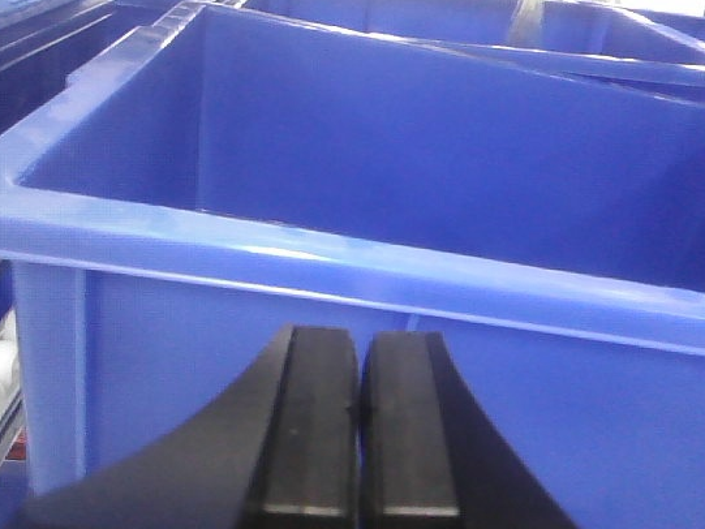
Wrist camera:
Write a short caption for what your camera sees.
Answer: Gripper facing blue plastic bins
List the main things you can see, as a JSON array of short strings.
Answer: ["blue plastic bins", "dark gripper fingers"]
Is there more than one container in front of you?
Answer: Yes, more than one.
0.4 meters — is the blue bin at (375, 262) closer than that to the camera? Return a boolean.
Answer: true
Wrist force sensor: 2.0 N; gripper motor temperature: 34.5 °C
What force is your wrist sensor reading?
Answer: My wrist force sensor reads 2.0 N.
